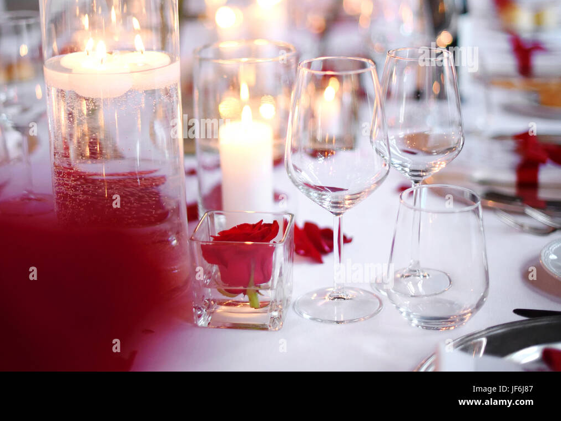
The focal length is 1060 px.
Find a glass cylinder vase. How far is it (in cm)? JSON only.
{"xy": [116, 108], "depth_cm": 86.6}
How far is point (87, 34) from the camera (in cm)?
88.6
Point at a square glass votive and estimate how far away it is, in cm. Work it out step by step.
Position in the image: (242, 270)
Opposite edges: (233, 327), (251, 211)
Size in pixels = √((251 − 233)² + (327 − 211)²) = 117 px
Actual size ≈ 9.4 cm
Distance from the camera = focal length × actual size / size in pixels = 1060 × 9.4 / 117 = 85.2 cm
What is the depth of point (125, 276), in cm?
88.0
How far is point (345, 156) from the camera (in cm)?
84.9
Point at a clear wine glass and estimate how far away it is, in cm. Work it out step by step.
Position in the image: (337, 163)
Opposite edges: (337, 57), (337, 321)
Size in pixels = 321 − 57 = 264 px
Actual size ≈ 21.1 cm
Distance from the camera = focal length × actual size / size in pixels = 1060 × 21.1 / 264 = 84.7 cm
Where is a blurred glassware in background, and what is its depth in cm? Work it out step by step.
Position in the image: (17, 94)
Opposite edges: (10, 12), (29, 214)
Size in pixels = √((29 − 10)² + (214 − 12)²) = 203 px
Actual size ≈ 20.6 cm
Distance from the camera = focal length × actual size / size in pixels = 1060 × 20.6 / 203 = 107.6 cm
